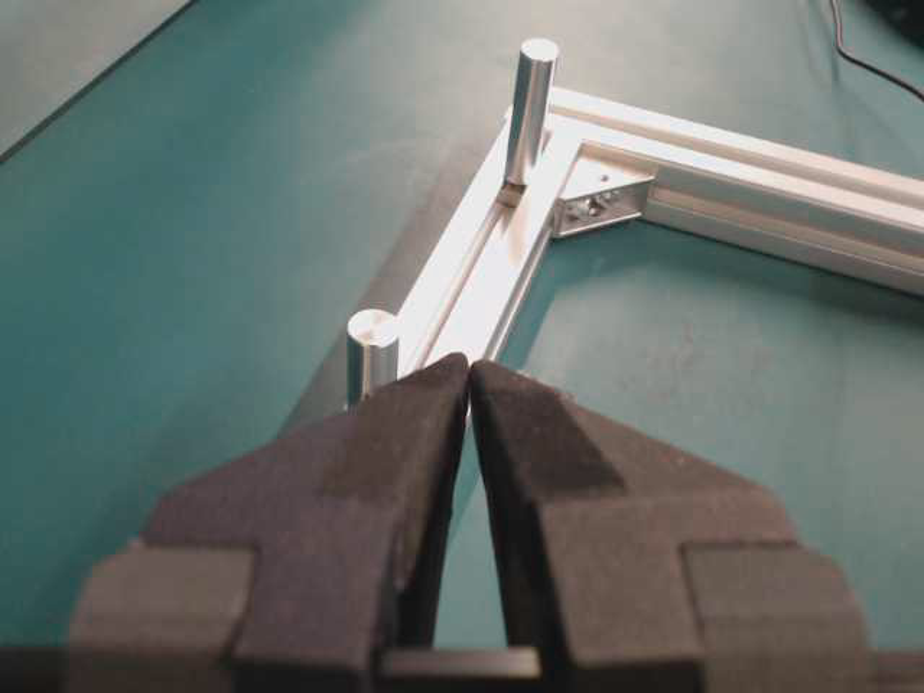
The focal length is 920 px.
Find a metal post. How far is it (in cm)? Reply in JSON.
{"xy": [537, 51], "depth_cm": 30.4}
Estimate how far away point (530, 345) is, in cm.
31.6
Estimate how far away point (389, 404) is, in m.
0.11
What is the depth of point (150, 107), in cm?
40.3
